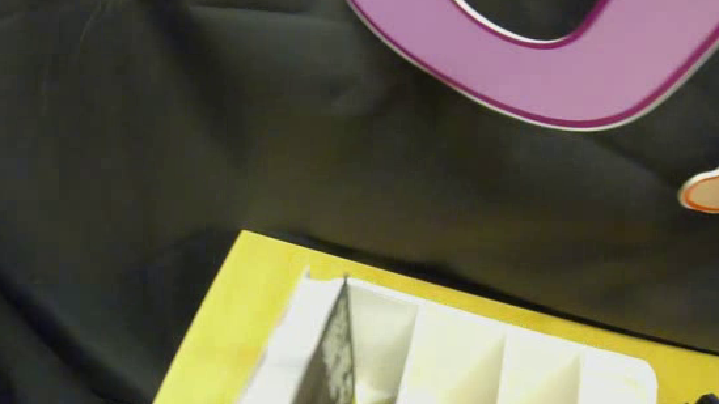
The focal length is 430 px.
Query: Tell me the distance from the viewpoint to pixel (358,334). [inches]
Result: 14.9 inches
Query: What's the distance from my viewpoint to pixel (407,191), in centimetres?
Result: 45.1 centimetres
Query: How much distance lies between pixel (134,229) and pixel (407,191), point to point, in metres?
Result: 0.323 metres
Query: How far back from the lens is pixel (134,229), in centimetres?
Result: 44.8 centimetres
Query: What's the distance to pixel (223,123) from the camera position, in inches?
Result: 15.8 inches
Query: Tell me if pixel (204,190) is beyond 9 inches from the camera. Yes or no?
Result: Yes
